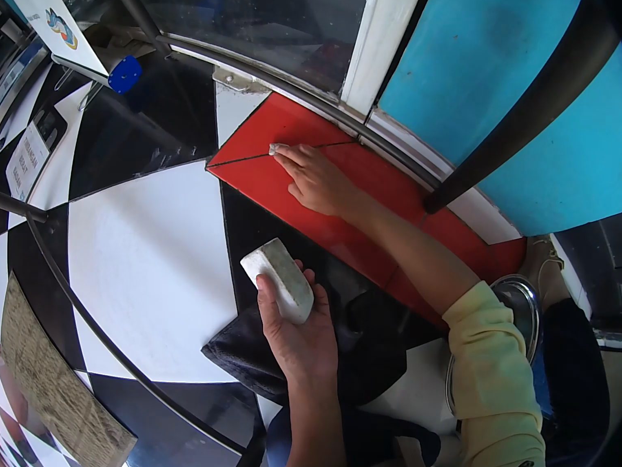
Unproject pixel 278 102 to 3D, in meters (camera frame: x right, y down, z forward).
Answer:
(-0.059, -0.256, 0.442)

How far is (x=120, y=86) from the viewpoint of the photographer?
38.8 cm

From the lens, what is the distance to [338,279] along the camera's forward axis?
0.404 metres

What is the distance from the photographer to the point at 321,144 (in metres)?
0.442

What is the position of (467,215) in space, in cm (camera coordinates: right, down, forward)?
(30.2, -3.2, 41.6)

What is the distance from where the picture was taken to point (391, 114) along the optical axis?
1.071ft

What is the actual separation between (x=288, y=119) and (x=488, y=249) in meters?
0.491

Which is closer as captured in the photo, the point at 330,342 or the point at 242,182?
the point at 330,342

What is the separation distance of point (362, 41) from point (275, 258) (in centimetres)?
27.7

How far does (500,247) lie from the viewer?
1.352 feet

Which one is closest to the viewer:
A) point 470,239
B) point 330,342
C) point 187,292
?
point 330,342

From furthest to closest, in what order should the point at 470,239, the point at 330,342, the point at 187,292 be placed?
the point at 470,239 → the point at 187,292 → the point at 330,342

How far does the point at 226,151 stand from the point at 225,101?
12.1 cm

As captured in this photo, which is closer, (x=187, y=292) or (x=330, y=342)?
(x=330, y=342)

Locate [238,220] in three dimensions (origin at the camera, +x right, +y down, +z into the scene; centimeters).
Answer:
(-11.9, -2.2, 40.4)

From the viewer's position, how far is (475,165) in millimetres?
244

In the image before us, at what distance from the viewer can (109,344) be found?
0.271m

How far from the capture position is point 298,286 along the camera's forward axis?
0.261 m

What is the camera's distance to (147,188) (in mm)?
396

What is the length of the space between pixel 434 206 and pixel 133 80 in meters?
0.722

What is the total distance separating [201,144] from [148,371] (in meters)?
0.665

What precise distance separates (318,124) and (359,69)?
0.170 metres
